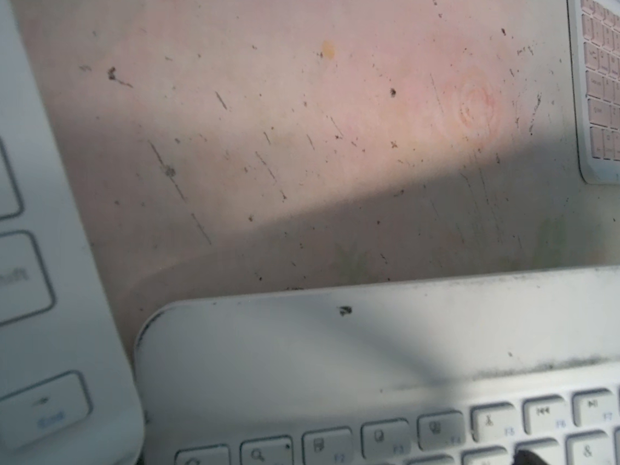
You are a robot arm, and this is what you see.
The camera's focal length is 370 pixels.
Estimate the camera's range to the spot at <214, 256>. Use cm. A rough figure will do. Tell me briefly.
The distance from the camera to the spot at <214, 256> is 11 centimetres.

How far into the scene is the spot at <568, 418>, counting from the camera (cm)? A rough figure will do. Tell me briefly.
The depth of the spot at <568, 418> is 11 centimetres.

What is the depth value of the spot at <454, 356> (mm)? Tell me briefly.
The distance from the camera to the spot at <454, 356> is 101 millimetres.

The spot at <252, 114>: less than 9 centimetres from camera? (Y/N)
N

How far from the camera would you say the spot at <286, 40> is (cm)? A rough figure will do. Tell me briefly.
In camera coordinates, the spot at <286, 40> has a depth of 12 centimetres.

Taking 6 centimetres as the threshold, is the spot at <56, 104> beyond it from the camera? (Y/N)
Y

